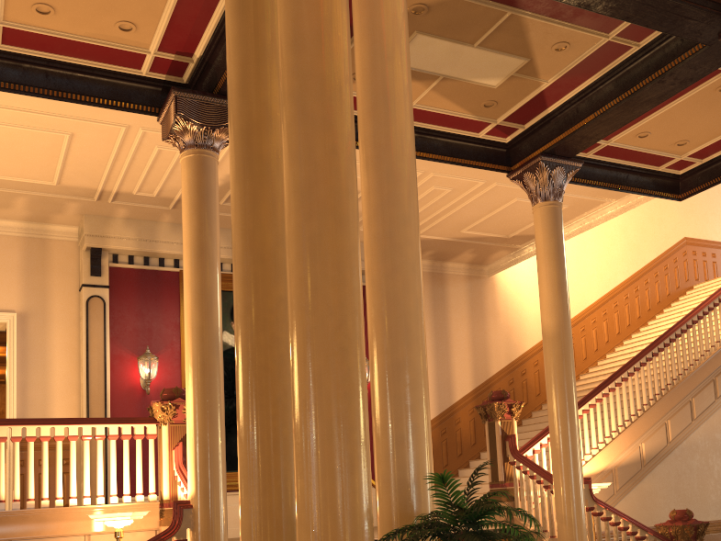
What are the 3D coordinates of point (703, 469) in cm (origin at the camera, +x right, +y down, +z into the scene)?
(525, 299, 1167)

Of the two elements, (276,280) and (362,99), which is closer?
(276,280)

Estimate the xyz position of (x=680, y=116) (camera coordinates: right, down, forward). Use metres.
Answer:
(3.72, -1.78, 9.68)

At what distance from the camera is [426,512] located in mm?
4411

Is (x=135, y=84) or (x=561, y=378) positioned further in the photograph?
(x=561, y=378)

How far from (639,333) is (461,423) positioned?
4.80 m

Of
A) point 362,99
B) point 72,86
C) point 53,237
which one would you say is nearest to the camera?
point 362,99

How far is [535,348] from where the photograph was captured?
15623 millimetres

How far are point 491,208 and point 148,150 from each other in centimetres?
524

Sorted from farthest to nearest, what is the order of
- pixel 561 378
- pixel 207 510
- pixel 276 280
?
pixel 561 378 > pixel 207 510 > pixel 276 280

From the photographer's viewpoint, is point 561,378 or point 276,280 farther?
point 561,378

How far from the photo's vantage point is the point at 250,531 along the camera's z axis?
159 inches

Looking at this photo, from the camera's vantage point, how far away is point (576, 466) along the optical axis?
8908 mm

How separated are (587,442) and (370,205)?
7.17 m

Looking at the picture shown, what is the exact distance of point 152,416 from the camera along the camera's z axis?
8.47 meters

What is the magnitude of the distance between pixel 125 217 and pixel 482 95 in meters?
5.79

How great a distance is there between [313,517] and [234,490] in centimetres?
915

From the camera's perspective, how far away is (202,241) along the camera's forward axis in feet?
25.3

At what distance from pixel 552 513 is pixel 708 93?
505 centimetres

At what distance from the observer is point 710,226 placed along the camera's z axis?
18.8 m

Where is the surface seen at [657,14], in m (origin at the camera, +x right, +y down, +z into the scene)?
(2.48, -2.13, 7.14)

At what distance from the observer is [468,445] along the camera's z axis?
14362 millimetres

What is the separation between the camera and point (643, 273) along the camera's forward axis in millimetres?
17461
